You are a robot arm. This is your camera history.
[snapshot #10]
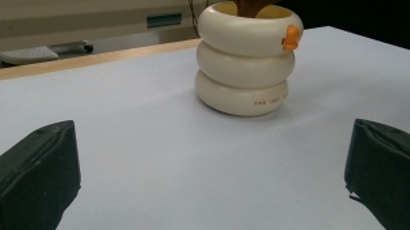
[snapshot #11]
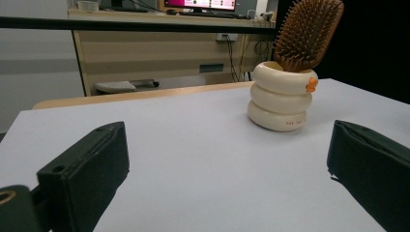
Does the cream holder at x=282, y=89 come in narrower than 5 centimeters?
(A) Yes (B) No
(B) No
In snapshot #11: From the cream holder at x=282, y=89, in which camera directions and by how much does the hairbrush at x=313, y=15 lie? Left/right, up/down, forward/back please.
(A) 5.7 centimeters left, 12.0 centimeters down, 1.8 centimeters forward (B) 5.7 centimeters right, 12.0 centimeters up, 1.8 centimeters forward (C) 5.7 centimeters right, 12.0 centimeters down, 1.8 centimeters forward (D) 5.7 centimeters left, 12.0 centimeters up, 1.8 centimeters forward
(B) 5.7 centimeters right, 12.0 centimeters up, 1.8 centimeters forward
